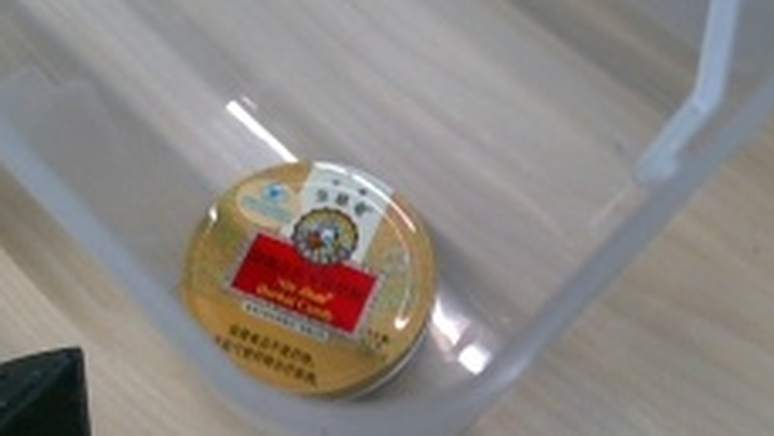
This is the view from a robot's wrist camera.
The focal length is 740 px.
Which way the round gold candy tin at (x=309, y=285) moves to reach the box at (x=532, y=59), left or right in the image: right.
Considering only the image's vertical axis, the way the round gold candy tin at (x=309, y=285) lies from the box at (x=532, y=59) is down.
